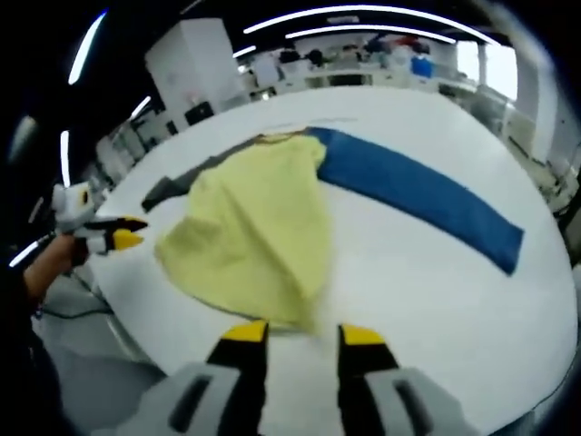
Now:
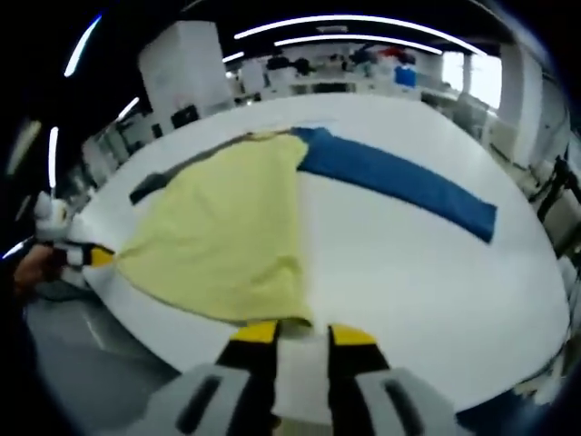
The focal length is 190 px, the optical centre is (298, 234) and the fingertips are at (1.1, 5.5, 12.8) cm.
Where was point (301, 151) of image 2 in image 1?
[319, 153]
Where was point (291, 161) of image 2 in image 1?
[310, 163]
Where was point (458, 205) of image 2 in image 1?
[484, 231]
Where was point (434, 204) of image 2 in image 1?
[458, 228]
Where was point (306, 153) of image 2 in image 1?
[324, 155]
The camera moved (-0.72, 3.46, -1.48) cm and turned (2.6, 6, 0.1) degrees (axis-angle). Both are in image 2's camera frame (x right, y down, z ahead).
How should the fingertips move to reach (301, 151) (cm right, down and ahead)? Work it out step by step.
Same point in image 1: (319, 153)
Lens distortion: too large to triangulate
Depth by eye ~ 29.1 cm
Right of the camera ~ 0.5 cm
Down from the camera ~ -13.7 cm
From the fingertips = (right, down, depth) - fingertips = (0.5, -13.7, 29.1) - (1.1, 5.5, 12.8) = (-0.6, -19.2, 16.3) cm
If I closed now, would that point be between the fingertips? no
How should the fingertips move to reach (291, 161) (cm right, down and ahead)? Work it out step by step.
Same point in image 1: (310, 163)
Lens distortion: too large to triangulate
Depth by eye ~ 28.0 cm
Right of the camera ~ -1.1 cm
Down from the camera ~ -11.4 cm
From the fingertips = (right, down, depth) - fingertips = (-1.1, -11.4, 28.0) - (1.1, 5.5, 12.8) = (-2.2, -16.9, 15.2) cm
If I closed now, would that point be between the fingertips? no
